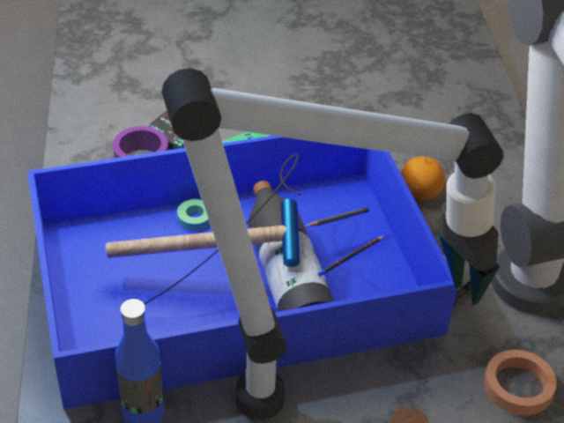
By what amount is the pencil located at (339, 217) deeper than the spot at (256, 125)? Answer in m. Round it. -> 0.6
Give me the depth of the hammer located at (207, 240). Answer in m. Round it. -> 1.6
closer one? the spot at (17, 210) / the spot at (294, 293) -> spot at (294, 293)
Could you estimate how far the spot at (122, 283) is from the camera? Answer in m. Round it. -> 1.7
